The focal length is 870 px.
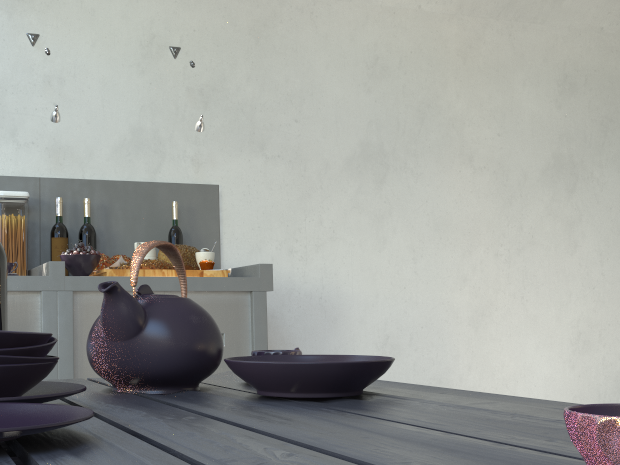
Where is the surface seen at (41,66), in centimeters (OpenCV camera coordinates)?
(-109, -68, 348)

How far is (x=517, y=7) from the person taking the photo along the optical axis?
449 centimetres

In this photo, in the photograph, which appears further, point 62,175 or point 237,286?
point 62,175

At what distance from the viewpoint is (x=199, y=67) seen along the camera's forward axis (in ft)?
12.4

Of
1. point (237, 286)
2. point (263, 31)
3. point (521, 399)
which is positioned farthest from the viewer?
point (263, 31)

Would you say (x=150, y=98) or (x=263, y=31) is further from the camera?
(x=263, y=31)

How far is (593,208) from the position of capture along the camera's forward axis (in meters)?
4.64

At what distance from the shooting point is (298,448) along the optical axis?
2.32ft

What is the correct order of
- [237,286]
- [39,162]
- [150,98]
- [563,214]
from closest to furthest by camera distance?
[237,286], [39,162], [150,98], [563,214]

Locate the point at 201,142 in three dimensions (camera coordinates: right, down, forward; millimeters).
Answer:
(-467, -388, 3754)

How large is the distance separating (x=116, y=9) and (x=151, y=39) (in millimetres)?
190

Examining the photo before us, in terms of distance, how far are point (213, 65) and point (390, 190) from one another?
3.28ft

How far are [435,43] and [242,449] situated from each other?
3.83 metres

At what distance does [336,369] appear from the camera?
1.08 metres

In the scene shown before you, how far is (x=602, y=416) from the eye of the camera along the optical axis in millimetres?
462

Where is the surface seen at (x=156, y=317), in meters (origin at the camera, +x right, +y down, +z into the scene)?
(-0.22, 0.12, 1.24)

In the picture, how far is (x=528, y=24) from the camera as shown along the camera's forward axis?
180 inches

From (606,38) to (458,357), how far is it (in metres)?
1.89

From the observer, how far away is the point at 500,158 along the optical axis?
14.5 ft

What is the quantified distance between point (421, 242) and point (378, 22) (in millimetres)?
1048

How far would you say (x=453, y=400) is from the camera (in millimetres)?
1119

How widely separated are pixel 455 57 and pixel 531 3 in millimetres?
495
